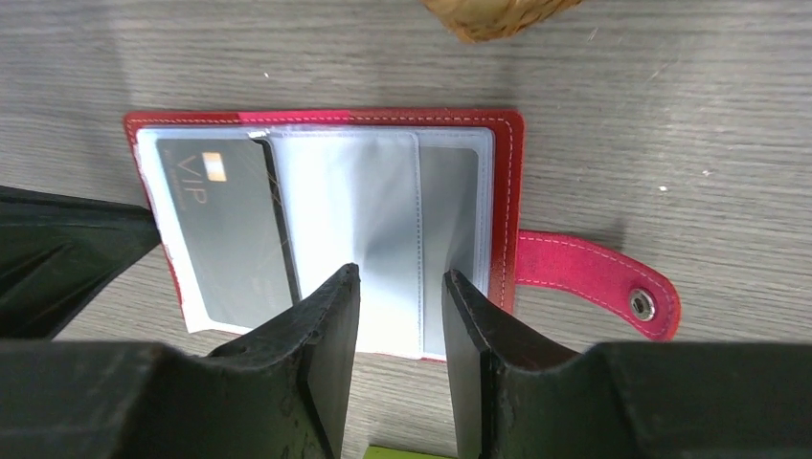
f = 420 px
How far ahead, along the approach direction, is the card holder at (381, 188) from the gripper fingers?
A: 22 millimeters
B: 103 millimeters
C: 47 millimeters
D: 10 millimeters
A
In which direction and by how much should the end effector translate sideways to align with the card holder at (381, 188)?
Left by 6 millimeters
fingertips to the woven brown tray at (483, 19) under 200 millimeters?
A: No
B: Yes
B
